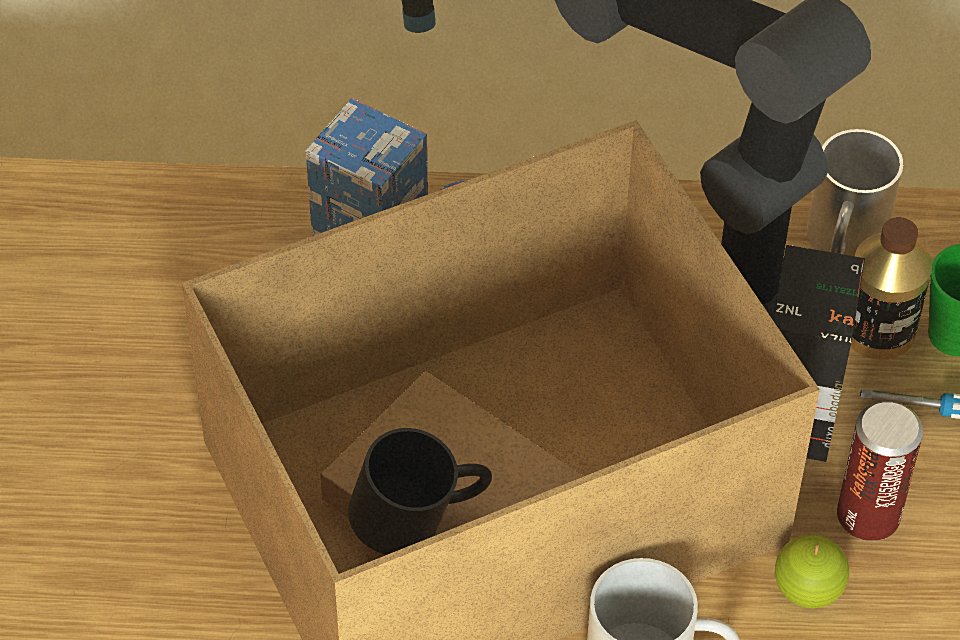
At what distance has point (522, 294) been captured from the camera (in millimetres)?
2177

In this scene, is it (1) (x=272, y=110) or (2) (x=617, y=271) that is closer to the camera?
(2) (x=617, y=271)

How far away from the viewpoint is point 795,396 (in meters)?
1.903

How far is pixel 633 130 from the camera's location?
206.8cm

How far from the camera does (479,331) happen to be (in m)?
2.190

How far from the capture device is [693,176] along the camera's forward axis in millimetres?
2786

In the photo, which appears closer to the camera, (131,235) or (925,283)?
(925,283)

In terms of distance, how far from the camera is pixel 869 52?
6.383 ft

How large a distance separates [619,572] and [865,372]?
355 millimetres

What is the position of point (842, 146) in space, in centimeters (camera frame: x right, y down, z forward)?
(32.2, -15.4, 223.8)

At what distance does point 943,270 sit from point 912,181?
616mm

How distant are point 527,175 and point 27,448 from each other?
0.486 meters

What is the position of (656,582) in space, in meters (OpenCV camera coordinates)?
(0.139, 0.206, 1.977)

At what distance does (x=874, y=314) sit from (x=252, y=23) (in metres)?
0.799

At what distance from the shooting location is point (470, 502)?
6.738 ft

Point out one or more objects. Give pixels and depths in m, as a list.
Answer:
- can (879,470): 1.997 m
- bottle (891,290): 2.120 m

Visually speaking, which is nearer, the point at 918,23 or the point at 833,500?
the point at 833,500

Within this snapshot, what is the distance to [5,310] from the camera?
7.290 ft
